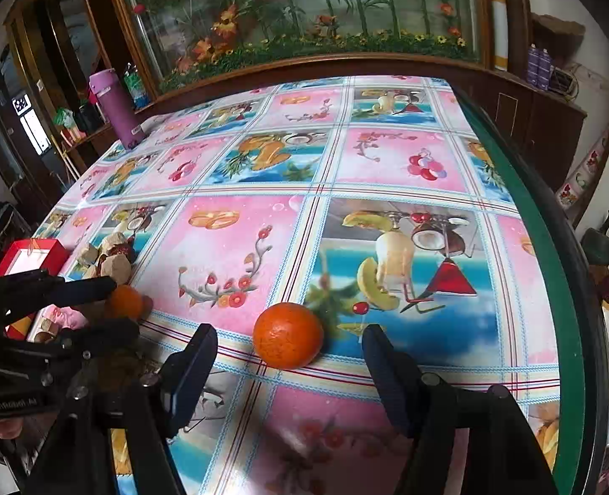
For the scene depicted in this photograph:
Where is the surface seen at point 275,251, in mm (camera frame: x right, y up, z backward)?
(-21, -3, -183)

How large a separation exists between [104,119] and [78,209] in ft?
5.205

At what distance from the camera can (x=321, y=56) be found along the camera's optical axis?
0.929 m

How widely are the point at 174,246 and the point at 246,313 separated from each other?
103 millimetres

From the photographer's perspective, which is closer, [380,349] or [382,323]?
[380,349]

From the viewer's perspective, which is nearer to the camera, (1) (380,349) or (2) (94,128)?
(1) (380,349)

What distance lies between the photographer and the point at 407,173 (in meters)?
0.221

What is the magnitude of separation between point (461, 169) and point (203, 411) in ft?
0.951

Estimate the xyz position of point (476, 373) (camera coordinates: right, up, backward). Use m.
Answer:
(0.093, -0.065, -0.103)

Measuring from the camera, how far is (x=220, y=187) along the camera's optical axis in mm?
253

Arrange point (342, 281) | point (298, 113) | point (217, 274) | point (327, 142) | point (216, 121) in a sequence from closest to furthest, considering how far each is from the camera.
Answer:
point (342, 281)
point (217, 274)
point (327, 142)
point (298, 113)
point (216, 121)

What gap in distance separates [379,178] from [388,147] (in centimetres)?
6.6

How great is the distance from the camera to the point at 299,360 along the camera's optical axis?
0.110 m

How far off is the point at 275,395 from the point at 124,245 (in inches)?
7.73

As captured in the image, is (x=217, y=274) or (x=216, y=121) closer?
(x=217, y=274)

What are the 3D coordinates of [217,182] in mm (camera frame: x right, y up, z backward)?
(-92, 71, -262)

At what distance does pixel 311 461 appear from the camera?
0.091 meters

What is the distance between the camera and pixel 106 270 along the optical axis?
0.554 feet

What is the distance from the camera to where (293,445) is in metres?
0.098

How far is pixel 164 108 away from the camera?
1.193m

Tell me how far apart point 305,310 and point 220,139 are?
32.3cm

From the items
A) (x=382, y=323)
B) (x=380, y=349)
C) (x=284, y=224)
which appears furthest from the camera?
(x=284, y=224)

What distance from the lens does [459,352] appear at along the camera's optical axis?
114 millimetres
